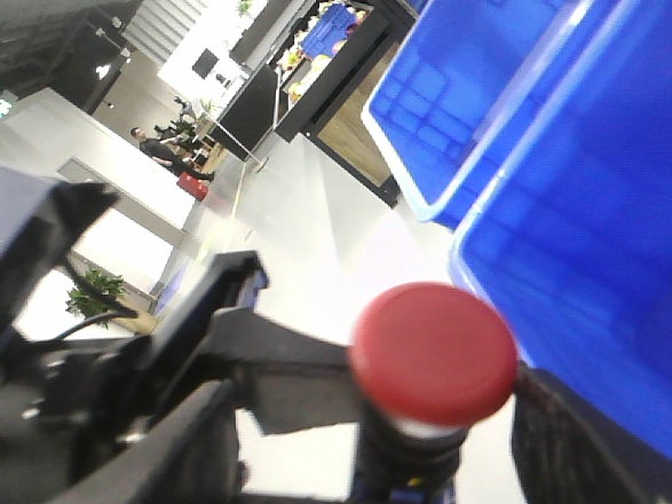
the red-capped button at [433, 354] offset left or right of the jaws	right: 1 cm
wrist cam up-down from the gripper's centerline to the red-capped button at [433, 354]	up: 1 cm
